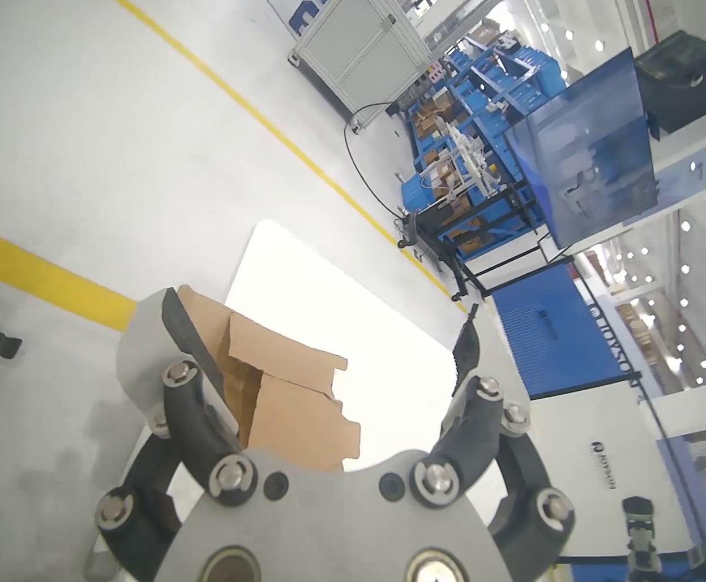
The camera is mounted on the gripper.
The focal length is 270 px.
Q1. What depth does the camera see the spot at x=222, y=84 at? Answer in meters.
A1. 1.464 meters

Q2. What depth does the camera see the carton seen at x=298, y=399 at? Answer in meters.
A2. 0.273 meters

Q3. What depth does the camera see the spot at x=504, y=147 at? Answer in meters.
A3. 3.100 meters

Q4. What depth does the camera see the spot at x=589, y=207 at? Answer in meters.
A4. 2.256 meters

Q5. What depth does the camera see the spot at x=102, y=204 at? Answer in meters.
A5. 0.766 meters

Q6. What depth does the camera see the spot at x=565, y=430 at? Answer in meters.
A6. 2.606 meters

